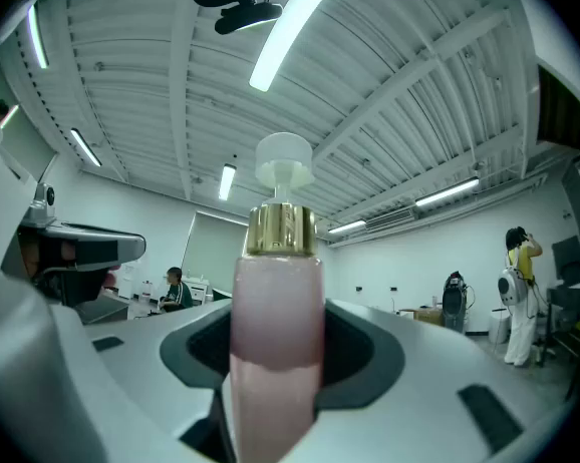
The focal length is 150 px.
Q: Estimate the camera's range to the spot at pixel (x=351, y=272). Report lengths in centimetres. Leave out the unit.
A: 500
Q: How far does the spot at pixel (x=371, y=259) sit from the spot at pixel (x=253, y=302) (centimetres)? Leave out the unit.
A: 513
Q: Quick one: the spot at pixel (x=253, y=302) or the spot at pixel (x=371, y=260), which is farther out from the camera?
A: spot at pixel (x=371, y=260)
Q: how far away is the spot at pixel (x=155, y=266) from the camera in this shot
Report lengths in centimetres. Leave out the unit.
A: 294
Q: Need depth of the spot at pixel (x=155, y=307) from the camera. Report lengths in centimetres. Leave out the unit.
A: 247
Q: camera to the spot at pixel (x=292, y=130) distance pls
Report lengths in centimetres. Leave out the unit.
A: 178
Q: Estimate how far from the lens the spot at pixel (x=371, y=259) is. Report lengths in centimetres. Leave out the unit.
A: 443
